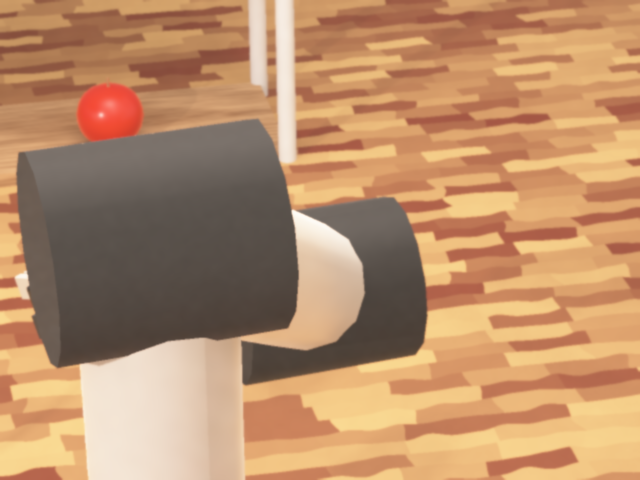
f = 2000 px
> distance camera pixel (96, 58)
1. 2.3 m 2. 1.6 m
1
> pixel (316, 418) further from lens than pixel (152, 309)
1. Yes 2. No
1
> how much behind pixel (257, 223) is pixel (617, 271)
1. 0.6 m 2. 0.3 m 3. 1.1 m
3
> Estimate the camera's range to pixel (511, 477).
1. 0.8 m 2. 2.2 m 3. 1.6 m 4. 1.1 m
3
> Estimate how far from the lens pixel (369, 226) is.
1. 0.5 m 2. 1.1 m
2
> Q: distance between pixel (96, 58) and pixel (257, 223)?
1. 1.5 m 2. 0.8 m
1
